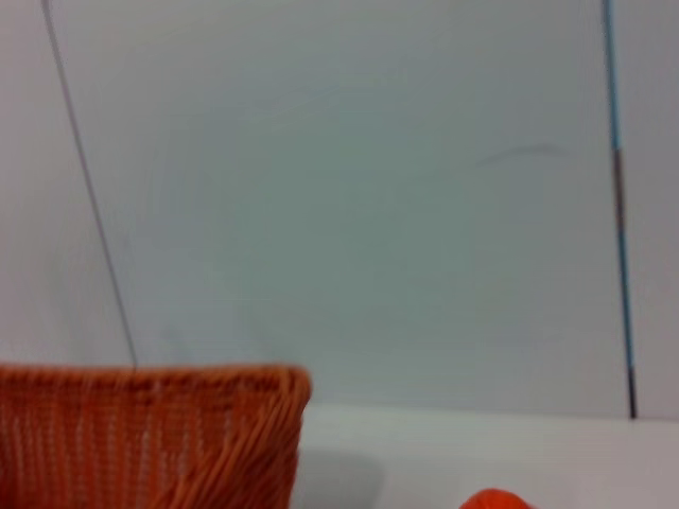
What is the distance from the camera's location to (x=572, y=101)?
0.43 metres

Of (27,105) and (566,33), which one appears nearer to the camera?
(566,33)

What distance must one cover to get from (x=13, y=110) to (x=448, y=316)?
429 millimetres

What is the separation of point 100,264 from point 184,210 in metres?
0.12

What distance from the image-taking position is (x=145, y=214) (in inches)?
22.83

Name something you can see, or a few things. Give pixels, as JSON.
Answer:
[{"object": "orange", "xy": [495, 501]}, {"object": "basket", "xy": [159, 435]}]

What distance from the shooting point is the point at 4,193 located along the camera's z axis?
62.4 cm

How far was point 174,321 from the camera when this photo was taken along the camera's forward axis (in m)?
0.61

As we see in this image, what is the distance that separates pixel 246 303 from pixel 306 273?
0.07 meters

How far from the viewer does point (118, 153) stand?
1.858 feet

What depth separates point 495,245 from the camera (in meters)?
0.48

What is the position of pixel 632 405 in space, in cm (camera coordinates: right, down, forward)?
(21.4, 11.2, 48.5)

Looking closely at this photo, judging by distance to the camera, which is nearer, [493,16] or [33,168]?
[493,16]

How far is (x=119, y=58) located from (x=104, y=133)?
0.07m

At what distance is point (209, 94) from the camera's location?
20.32 inches

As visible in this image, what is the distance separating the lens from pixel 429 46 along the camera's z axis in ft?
1.47

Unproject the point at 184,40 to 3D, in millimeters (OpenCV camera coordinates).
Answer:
(-128, -169, 508)
